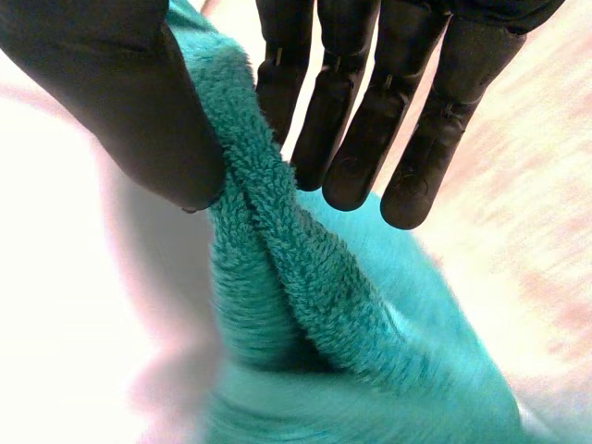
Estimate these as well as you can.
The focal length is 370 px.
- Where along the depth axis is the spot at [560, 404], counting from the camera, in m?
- The depth is 0.519 m.
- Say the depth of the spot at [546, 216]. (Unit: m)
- Maybe 0.526 m.
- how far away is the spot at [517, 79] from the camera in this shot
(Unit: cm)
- Close to 54.3 cm.
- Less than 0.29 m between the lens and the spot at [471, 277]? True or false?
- False.
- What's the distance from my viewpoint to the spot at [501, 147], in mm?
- Roughly 555 mm from the viewpoint.
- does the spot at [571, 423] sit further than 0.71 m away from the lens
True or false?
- False.
